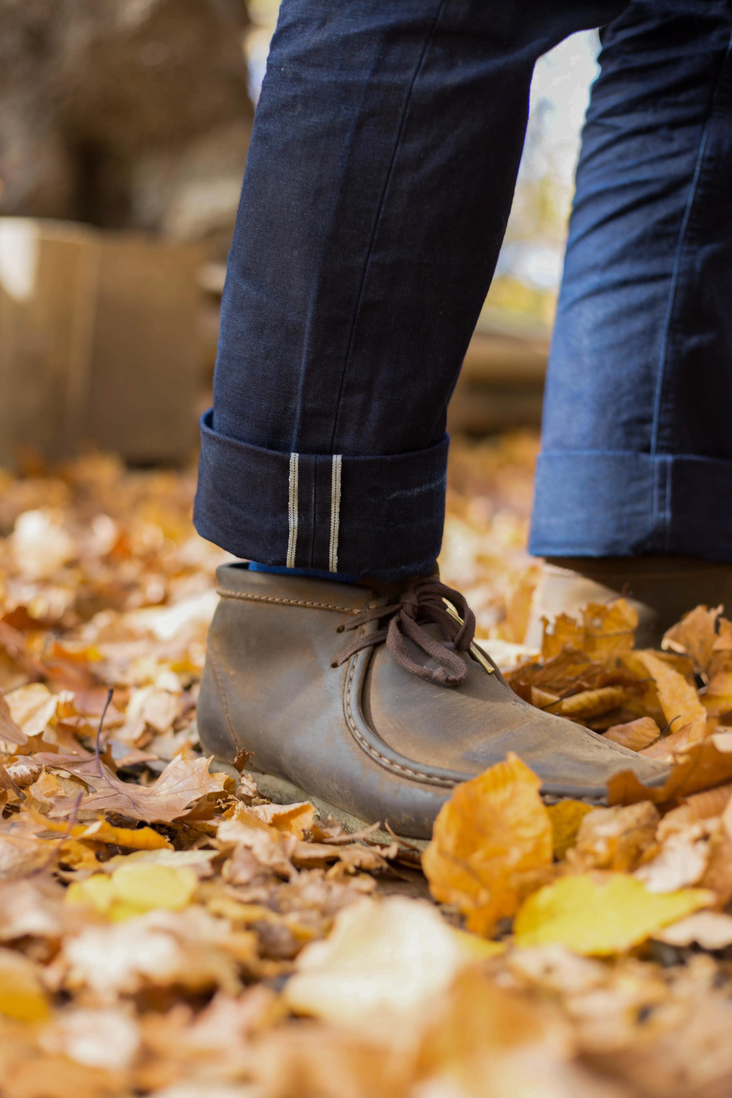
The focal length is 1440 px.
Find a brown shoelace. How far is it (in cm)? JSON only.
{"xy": [411, 627], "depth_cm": 88.9}
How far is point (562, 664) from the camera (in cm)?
101.1
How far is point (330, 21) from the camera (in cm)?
82.4
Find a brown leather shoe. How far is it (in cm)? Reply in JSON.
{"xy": [376, 699], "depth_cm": 87.0}
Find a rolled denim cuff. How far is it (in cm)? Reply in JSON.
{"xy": [323, 507], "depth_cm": 87.5}
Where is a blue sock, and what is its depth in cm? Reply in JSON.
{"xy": [303, 572], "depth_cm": 92.5}
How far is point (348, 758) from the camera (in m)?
0.853
